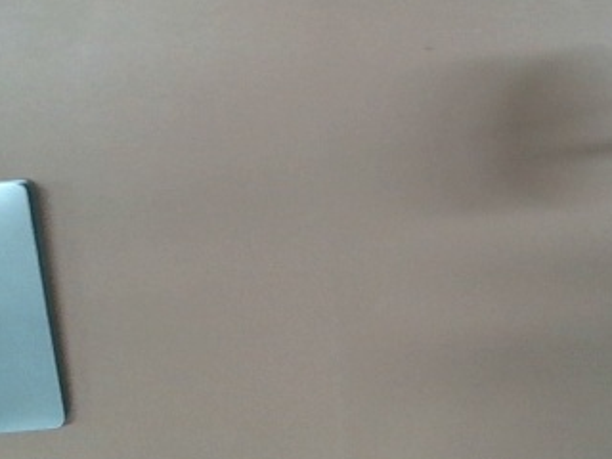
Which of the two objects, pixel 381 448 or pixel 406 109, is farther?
pixel 381 448

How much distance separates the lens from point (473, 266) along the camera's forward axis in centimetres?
61.5

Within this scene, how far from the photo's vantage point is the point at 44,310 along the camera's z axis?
617 mm

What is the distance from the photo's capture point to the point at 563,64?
585 mm

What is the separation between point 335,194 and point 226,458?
0.816 ft

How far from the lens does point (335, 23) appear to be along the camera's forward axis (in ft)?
1.906

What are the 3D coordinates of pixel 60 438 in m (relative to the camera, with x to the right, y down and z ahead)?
(-0.211, 0.180, 0.645)

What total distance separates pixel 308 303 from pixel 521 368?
0.627 feet

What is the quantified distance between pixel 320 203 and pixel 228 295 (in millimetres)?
109

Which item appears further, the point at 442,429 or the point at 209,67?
the point at 442,429

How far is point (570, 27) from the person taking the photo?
580 millimetres

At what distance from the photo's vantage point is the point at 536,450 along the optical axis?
64.4 centimetres

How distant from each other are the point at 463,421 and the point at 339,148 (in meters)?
0.260

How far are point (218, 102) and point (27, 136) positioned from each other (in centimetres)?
15.6

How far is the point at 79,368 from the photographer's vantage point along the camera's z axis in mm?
634

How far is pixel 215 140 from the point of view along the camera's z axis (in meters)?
0.598

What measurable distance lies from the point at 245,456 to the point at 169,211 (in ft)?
0.730

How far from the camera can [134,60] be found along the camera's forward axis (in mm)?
588

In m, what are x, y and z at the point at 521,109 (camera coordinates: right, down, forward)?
(0.174, -0.097, 0.592)

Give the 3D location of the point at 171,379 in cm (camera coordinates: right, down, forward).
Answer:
(-11.4, 12.7, 63.5)
